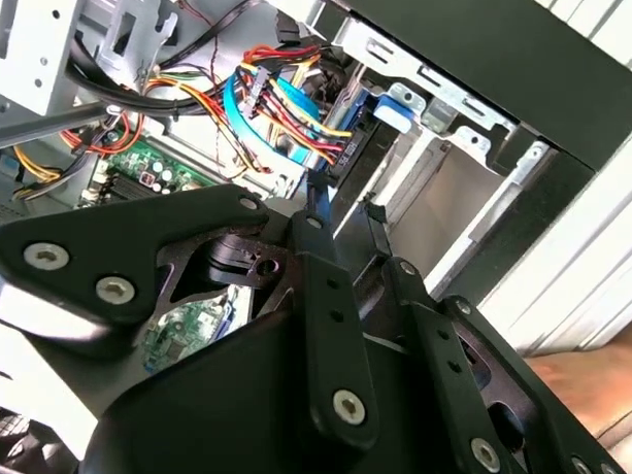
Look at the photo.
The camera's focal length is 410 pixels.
- How far off is the spot at (x=627, y=192) from whoever took this picture (centimeters)?
= 35.7
- Which is at a greater distance from the camera, the spot at (x=280, y=377) or the spot at (x=601, y=136)?
= spot at (x=601, y=136)
- Check if the spot at (x=445, y=110) is closer to camera than the spot at (x=66, y=228). (yes/no)
= No
- The spot at (x=627, y=192) to the spot at (x=12, y=361), how far (centimeters)?
= 44.0
